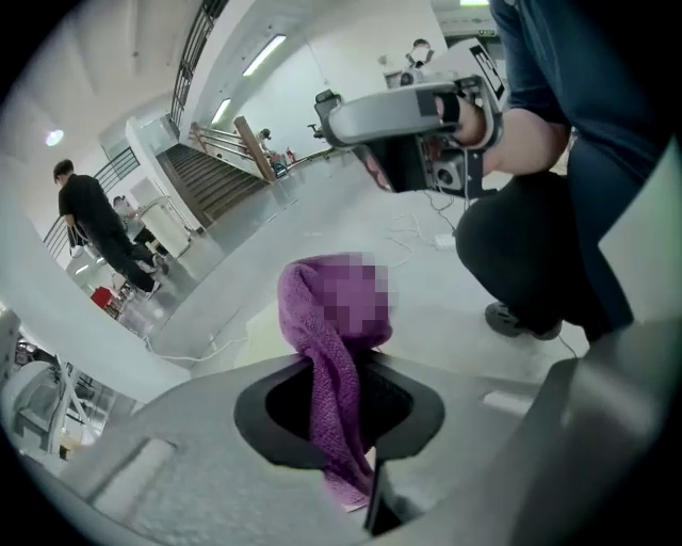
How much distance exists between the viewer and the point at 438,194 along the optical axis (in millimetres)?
1056

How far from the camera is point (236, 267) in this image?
85.2cm

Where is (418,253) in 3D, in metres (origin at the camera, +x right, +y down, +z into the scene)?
(0.389, -0.087, 0.733)

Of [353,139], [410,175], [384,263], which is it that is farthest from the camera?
[384,263]

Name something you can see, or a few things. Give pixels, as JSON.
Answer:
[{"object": "cloth", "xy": [335, 319]}]

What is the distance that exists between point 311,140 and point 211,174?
224.1 cm

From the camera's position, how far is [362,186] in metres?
1.60

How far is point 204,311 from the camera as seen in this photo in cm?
73.3

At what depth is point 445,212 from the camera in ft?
2.89

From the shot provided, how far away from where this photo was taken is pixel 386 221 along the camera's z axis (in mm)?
1005

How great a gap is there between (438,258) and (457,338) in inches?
14.87

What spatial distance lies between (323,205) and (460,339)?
4.060ft

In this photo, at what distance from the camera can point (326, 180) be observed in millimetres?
1215

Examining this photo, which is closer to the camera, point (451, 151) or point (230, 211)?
point (451, 151)

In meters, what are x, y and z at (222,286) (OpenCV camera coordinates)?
(-0.667, 0.088, 0.805)

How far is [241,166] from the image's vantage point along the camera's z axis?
2770 millimetres

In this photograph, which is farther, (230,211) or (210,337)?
(230,211)

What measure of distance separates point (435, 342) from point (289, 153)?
14.516ft
